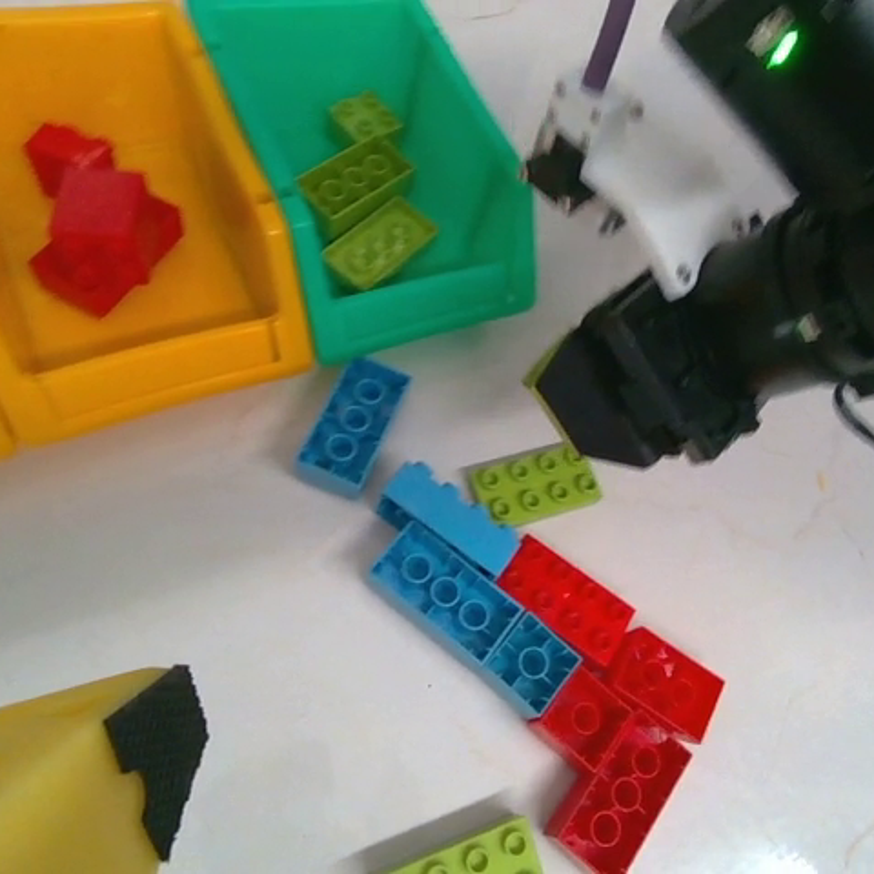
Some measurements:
**To get the tool pointing straight at the green bin at (472, 235), which way do I go and by how much? Reply in plain English.**
Jog 3.4cm left and 0.1cm up.

**Compute the distance along the gripper's forward axis from the finger tips to the green bin at (472, 235). Reply in plain English.**
33.2cm ahead.

